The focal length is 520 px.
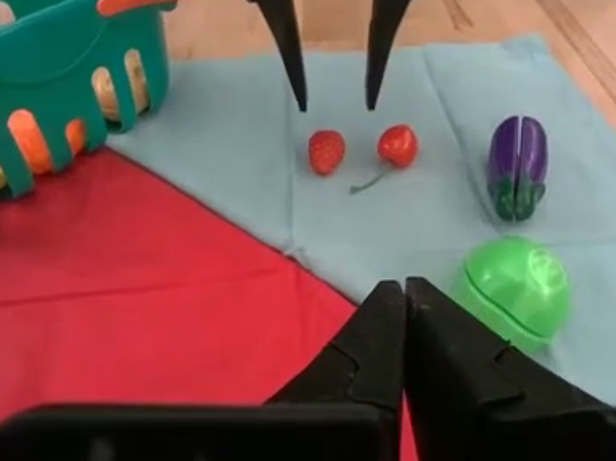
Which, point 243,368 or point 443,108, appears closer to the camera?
point 243,368

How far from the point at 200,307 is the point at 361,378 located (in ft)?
0.637

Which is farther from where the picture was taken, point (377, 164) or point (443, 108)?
point (443, 108)

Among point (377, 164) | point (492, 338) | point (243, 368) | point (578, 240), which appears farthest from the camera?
point (377, 164)

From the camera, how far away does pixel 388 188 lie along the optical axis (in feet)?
1.005

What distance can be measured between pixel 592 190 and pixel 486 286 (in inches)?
5.37

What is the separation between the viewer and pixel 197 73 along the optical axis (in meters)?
0.416

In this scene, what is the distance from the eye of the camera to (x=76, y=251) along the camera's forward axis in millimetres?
282

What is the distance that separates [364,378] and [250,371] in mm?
166

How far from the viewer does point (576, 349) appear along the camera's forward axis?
222 mm

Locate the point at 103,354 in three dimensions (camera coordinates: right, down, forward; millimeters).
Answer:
(-88, 54, 235)

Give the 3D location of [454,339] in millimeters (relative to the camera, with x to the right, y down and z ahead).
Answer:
(22, 16, 76)

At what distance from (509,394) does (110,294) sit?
0.760 ft

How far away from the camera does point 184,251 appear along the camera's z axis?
0.909 feet

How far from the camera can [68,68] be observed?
0.290 metres

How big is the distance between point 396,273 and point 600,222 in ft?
0.402

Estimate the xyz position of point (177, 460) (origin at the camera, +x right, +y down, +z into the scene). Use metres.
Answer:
(-0.009, 0.016, 0.036)

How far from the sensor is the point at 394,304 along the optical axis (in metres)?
0.090

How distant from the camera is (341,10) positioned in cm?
49.8

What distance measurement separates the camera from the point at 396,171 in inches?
12.48

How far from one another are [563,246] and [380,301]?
0.210 m

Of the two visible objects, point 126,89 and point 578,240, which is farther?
point 126,89

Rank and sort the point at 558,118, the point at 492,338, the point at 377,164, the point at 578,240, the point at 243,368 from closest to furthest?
1. the point at 492,338
2. the point at 243,368
3. the point at 578,240
4. the point at 377,164
5. the point at 558,118
